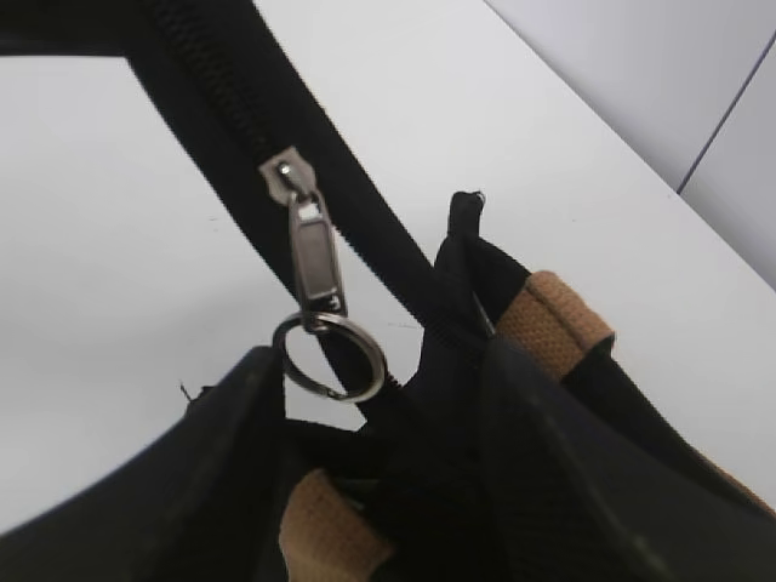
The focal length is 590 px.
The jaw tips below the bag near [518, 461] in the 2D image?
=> No
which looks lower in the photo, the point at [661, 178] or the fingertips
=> The fingertips
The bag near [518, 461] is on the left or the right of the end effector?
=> Right
